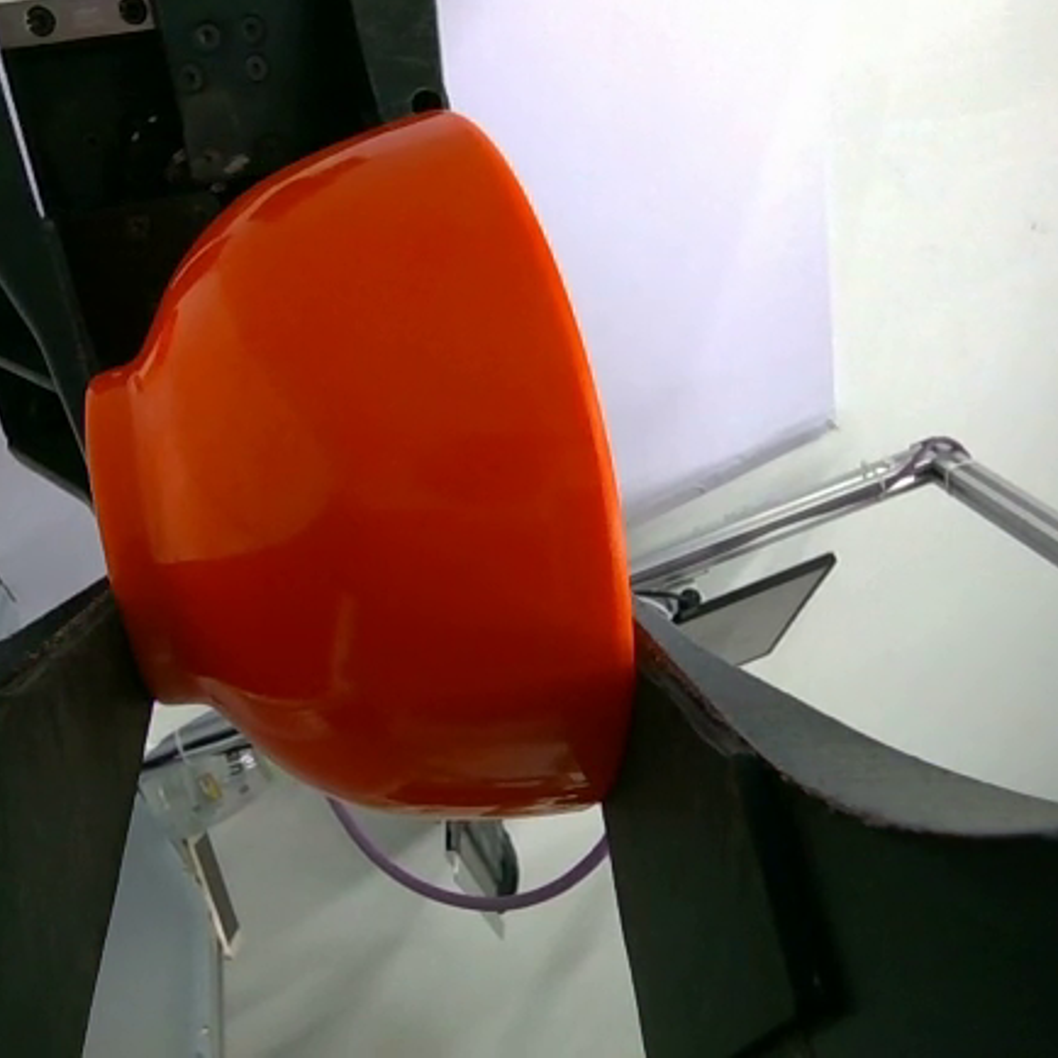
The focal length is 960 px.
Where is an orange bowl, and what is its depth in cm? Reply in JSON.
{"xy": [354, 491], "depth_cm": 10.5}
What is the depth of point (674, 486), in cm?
103.5
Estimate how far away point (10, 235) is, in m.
0.18
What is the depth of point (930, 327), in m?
1.02
